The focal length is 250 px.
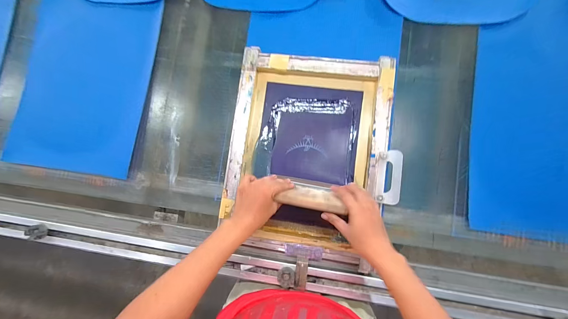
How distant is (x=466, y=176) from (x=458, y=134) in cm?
9.9

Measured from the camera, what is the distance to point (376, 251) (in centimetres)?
42.8

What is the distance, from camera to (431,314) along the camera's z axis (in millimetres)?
362

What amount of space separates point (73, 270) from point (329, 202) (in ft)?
5.764

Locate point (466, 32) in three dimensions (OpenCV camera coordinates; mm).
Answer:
(432, -300, 593)

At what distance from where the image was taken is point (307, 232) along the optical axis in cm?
59.9

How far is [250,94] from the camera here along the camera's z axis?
62.4 cm

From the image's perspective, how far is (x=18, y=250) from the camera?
1.444 metres

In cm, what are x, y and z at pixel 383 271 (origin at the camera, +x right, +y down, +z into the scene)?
(16.3, 18.4, 41.0)

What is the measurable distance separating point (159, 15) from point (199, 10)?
115mm

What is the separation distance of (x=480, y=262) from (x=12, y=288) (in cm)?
246.2

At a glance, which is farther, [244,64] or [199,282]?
[244,64]

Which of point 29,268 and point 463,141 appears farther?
point 29,268

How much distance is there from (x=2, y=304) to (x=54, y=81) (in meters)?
1.525

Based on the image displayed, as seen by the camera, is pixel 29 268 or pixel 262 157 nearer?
pixel 262 157

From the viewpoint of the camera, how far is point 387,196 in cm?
54.7

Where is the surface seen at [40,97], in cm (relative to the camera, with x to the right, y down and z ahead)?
(-71.7, -18.3, 73.7)

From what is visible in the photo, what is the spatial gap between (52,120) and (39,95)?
7.5cm

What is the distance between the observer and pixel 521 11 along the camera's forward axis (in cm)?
58.0

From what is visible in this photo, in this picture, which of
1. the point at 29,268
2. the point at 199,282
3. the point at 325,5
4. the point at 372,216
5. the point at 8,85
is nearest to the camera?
the point at 199,282

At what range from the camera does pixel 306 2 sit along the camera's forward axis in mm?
662

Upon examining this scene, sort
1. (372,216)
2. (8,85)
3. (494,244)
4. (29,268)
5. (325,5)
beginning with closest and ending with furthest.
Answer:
(372,216), (494,244), (325,5), (8,85), (29,268)

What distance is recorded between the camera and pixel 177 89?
2.198 ft
